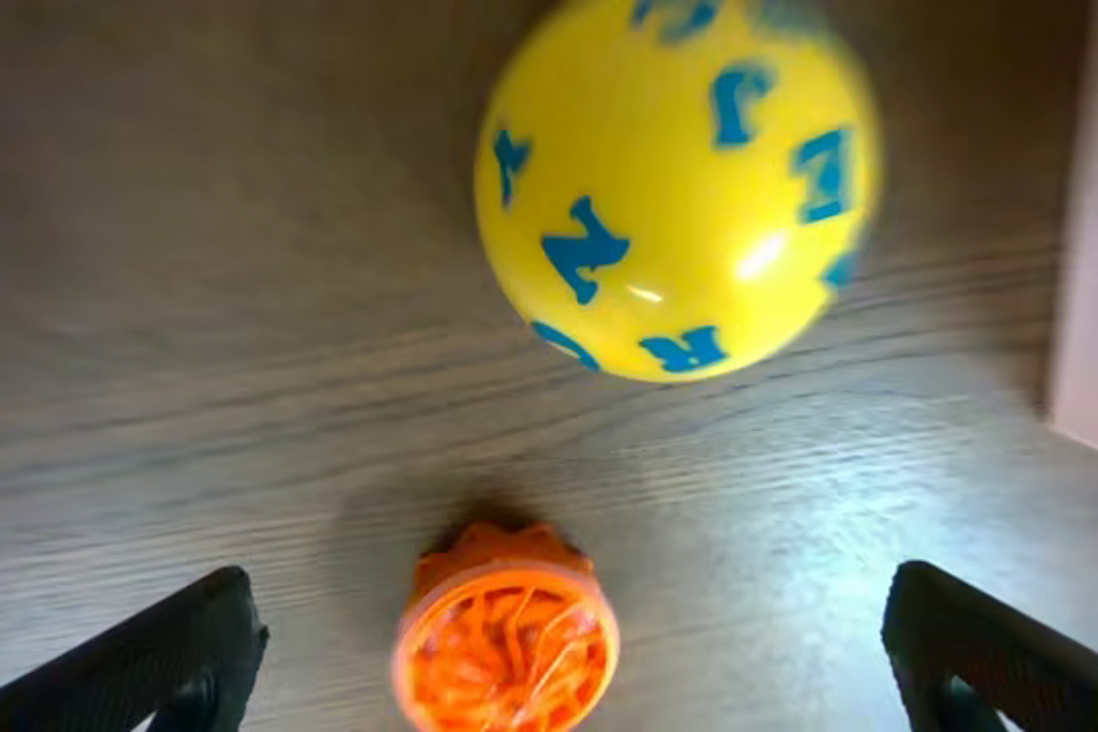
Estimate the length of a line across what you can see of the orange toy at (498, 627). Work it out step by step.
Actual span ≈ 4.9 cm
Opposite edges: (401, 627), (617, 627)
Span in pixels = 617 - 401 = 216 px
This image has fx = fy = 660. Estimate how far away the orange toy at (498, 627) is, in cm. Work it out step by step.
Distance from the camera = focal length * actual span / span in pixels = 660 * 4.9 / 216 = 15.0 cm
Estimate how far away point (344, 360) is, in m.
0.15
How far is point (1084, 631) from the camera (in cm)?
21.5
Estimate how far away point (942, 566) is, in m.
0.20
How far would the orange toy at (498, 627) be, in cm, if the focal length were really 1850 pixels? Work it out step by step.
Distance from the camera = focal length * actual span / span in pixels = 1850 * 4.9 / 216 = 42.0 cm
